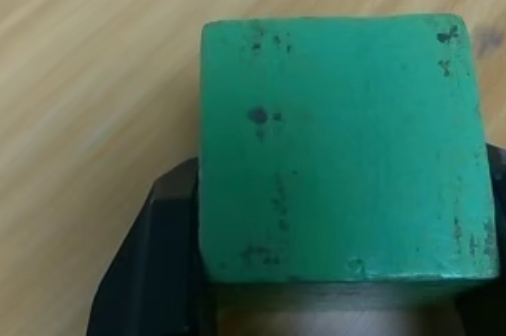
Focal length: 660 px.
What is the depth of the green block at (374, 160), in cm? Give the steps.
Real size: about 4.3 cm
Opposite edges: (200, 165), (486, 157)
Size in the image = sqrt((486 - 200)^2 + (165 - 157)^2) = 286 px
Distance from the camera = focal length * real size / size in the image = 660 * 4.3 / 286 = 9.9 cm
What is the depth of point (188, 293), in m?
0.089
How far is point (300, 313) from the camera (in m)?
0.136
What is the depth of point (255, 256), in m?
0.094
